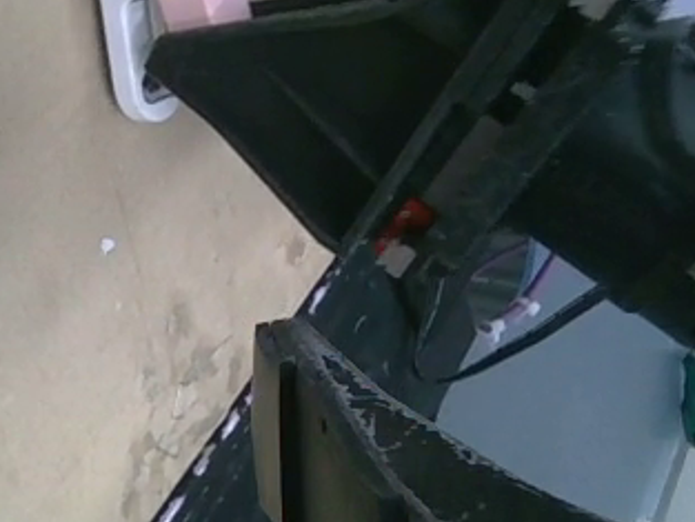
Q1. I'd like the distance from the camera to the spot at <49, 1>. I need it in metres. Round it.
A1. 0.26 m or so.

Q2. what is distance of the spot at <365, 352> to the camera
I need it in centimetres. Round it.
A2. It's about 44 cm away.

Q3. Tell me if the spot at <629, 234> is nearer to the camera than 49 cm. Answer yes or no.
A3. Yes

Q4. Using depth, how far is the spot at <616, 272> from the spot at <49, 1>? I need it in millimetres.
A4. Approximately 165 mm.

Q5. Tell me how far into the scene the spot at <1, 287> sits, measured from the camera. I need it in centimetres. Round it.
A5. Around 26 cm.

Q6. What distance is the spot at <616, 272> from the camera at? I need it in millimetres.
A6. Somewhere near 234 mm.

